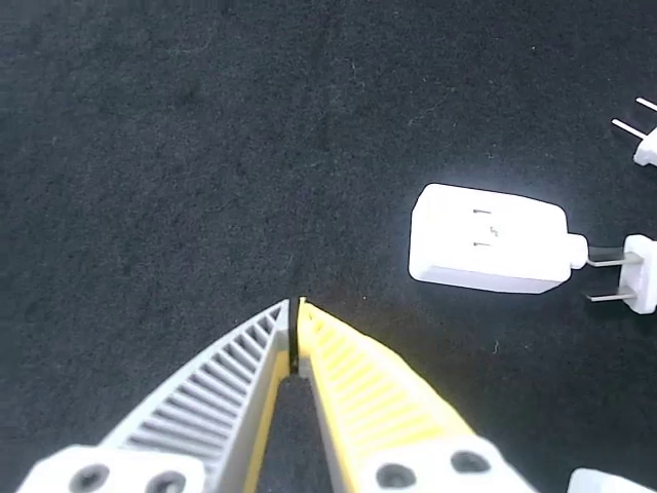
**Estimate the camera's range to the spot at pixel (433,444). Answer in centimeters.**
7.6 centimeters

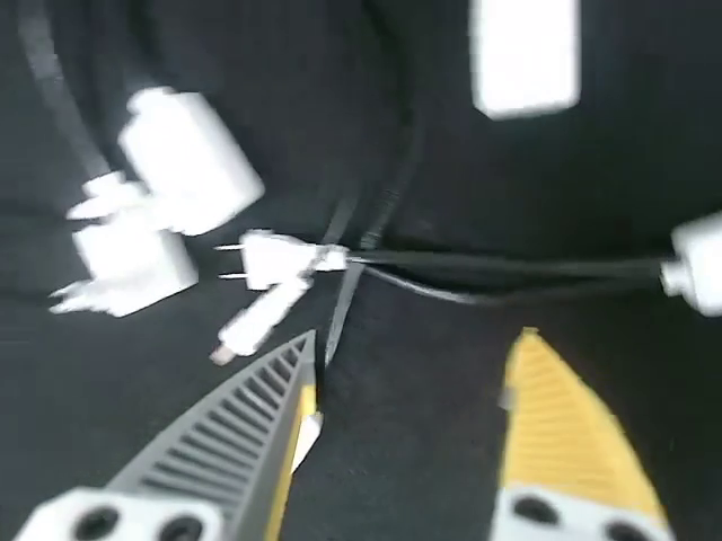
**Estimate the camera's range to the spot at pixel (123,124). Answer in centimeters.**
20.8 centimeters

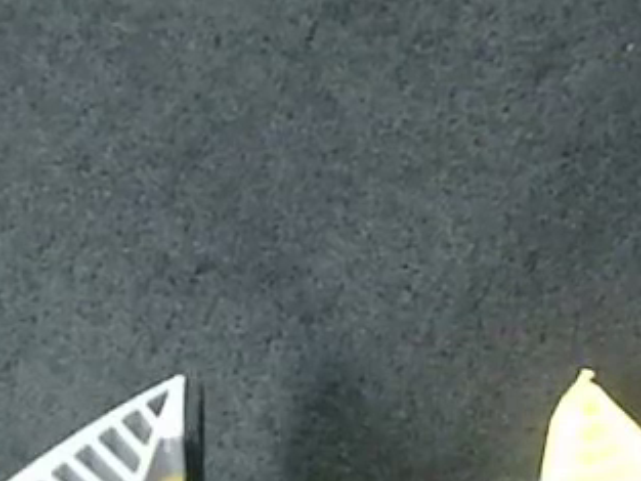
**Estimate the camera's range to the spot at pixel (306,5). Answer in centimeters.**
14.8 centimeters

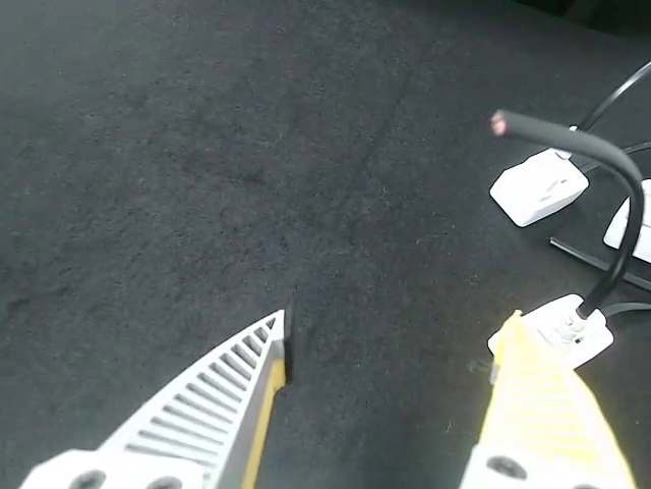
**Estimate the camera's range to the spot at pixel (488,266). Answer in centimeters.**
24.8 centimeters

